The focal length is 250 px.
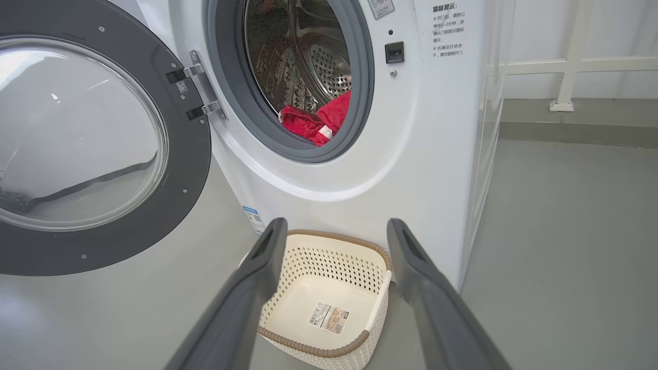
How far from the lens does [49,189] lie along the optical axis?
0.39m

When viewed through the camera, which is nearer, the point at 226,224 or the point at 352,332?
the point at 352,332

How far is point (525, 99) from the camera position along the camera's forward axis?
38.43 inches

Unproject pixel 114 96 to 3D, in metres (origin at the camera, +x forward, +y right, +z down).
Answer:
(0.416, -0.361, -0.147)

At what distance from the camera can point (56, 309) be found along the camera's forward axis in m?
0.72

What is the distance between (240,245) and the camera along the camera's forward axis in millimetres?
781

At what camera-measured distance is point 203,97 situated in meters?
0.51

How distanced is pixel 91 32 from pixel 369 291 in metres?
0.67

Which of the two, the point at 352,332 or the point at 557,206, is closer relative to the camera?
the point at 352,332

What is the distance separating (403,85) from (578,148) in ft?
2.85

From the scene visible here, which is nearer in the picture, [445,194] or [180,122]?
[445,194]

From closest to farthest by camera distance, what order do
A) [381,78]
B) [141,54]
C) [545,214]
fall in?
[381,78] → [141,54] → [545,214]

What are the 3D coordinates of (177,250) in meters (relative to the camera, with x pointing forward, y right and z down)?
(0.837, -0.504, 0.223)

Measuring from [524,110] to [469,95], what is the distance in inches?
35.05

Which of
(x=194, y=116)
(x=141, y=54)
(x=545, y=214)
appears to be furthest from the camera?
(x=545, y=214)

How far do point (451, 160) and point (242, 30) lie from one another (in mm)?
442

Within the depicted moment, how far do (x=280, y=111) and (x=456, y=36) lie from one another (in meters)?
0.39

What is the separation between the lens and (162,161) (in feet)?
1.55

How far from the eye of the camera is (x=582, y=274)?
1.549 feet

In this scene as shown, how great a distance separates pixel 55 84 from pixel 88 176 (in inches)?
5.99

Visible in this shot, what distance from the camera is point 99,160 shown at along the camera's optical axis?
1.423 feet

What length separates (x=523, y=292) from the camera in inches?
18.64

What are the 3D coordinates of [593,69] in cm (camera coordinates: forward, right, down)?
(78.9, 87.4, -37.5)
